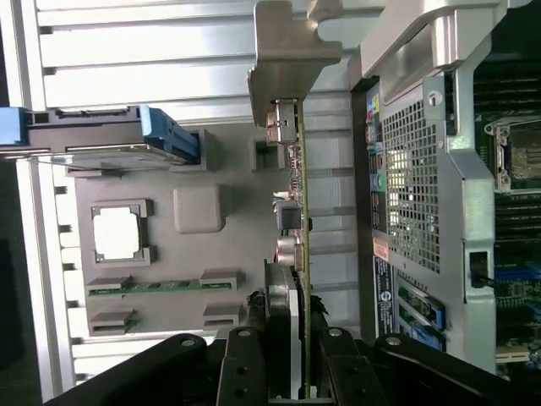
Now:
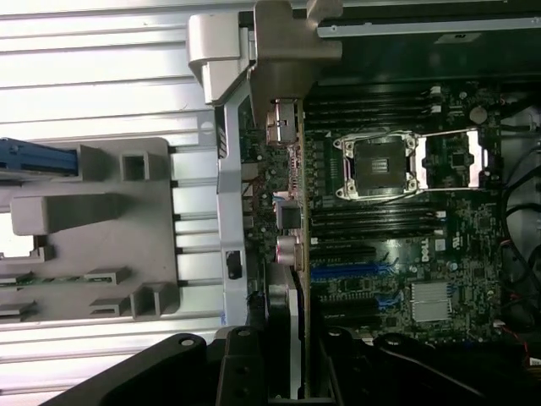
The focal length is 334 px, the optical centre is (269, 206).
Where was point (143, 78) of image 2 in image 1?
hidden
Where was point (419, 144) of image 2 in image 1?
out of view
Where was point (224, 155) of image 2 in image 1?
[453, 132]
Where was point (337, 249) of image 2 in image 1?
hidden
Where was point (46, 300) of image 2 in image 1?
[148, 309]
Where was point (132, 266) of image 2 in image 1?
[245, 270]
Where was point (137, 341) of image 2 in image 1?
hidden
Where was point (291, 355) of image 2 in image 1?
moved
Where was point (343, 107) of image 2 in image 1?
[497, 87]
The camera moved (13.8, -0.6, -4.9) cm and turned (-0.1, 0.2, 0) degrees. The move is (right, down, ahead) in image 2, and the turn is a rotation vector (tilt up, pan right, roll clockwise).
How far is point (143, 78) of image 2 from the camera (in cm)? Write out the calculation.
Same point in image 1: hidden, so can't triangulate
Estimated depth ≈ 38.3 cm
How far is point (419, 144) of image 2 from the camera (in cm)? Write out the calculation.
Same point in image 1: out of view, so can't triangulate
Estimated depth ≈ 36.4 cm
